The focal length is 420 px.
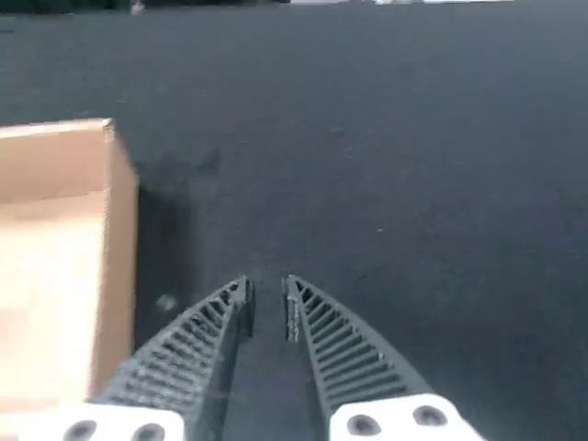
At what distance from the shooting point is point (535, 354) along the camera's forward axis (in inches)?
7.77

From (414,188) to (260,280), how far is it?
0.106 m

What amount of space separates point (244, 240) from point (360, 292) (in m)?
0.068

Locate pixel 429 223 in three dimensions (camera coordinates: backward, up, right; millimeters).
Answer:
(-234, -5, 79)

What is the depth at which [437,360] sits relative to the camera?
0.198m

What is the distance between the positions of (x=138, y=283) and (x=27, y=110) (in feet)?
0.528

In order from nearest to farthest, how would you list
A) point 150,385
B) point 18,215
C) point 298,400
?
point 150,385 < point 298,400 < point 18,215

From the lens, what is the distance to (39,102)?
291 millimetres

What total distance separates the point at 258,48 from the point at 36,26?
0.601 ft

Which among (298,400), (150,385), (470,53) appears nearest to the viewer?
(150,385)

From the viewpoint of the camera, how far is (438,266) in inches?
8.67

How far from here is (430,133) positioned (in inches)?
10.57

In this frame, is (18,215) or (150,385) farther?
(18,215)

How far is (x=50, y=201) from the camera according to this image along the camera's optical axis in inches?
9.81

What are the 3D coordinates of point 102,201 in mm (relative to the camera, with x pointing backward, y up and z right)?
(-248, 8, -110)

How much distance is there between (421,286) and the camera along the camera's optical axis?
0.215 metres

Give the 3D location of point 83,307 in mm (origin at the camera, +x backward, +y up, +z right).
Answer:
(-216, -47, -106)

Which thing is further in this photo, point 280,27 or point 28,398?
point 280,27

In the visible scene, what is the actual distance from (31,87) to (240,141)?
0.161 m

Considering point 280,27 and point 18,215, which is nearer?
point 18,215

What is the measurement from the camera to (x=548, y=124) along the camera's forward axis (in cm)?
27.1

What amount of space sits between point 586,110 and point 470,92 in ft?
0.247

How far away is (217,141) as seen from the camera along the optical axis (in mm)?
269
